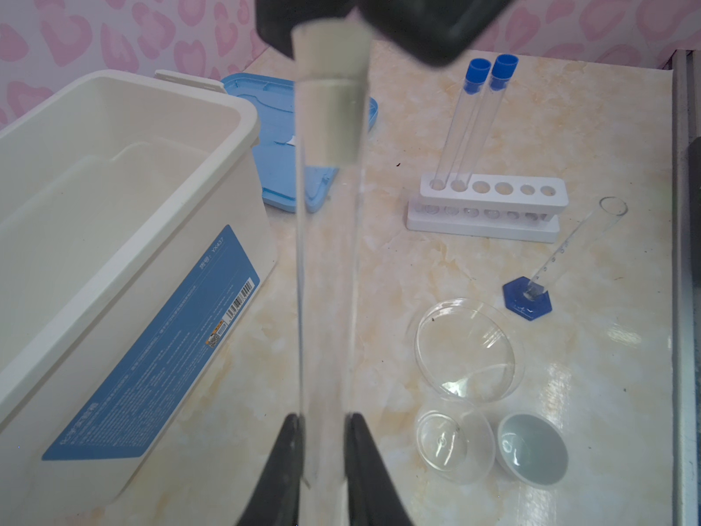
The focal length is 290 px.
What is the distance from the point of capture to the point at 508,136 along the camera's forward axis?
1.435 feet

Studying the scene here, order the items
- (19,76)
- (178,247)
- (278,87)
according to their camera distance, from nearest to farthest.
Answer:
(178,247)
(19,76)
(278,87)

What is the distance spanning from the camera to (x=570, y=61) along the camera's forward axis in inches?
20.32

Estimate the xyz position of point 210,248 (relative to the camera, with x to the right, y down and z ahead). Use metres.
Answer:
(-0.113, -0.011, 0.226)

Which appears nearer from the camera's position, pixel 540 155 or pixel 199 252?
pixel 199 252

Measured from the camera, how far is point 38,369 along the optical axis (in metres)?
0.128

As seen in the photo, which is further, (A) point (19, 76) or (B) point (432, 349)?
(A) point (19, 76)

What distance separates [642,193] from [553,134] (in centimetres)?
12.3

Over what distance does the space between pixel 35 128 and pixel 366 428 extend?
0.381 m

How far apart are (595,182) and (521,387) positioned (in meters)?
0.266

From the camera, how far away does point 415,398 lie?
0.272 metres

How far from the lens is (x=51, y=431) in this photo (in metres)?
0.155

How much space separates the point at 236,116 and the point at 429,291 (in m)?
0.242

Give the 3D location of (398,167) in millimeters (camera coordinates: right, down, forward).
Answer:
(66, -126, 423)

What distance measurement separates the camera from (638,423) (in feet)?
0.845

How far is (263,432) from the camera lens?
263 mm

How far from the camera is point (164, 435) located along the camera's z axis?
0.264m

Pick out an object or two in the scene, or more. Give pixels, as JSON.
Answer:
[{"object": "clear test tube", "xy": [325, 272]}]
